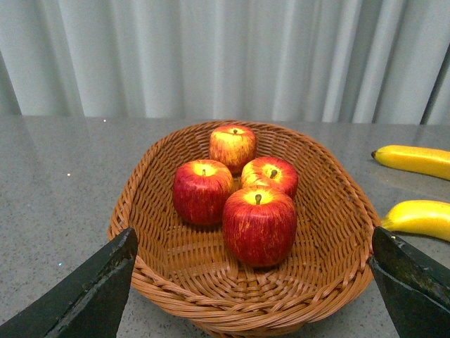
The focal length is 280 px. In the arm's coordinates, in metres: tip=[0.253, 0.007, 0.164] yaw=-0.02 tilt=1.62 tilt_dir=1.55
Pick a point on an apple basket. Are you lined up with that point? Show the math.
Apple basket: pixel (186, 272)
Going straight down, the gripper lands: below the picture
Error right in the picture ~ -0.041 m
Error up in the picture ~ 0.107 m
Picture right, in the arm's axes = (cos(yaw), sin(yaw)) = (cos(-0.02), sin(-0.02)) = (1.000, -0.020)
Picture up, in the arm's axes = (-sin(yaw), cos(yaw)) = (0.020, 1.000)
Move = error right * picture right + error up * picture up = -0.041 * (1.000, -0.020) + 0.107 * (0.020, 1.000) = (-0.039, 0.108) m
Target = tip + move = (0.253, 0.007) + (-0.039, 0.108) = (0.214, 0.115) m
Length of the move = sqrt((-0.039)**2 + 0.108**2) = 0.115 m
Lined up (within 0.02 m)? 0.115 >= 0.02, so no
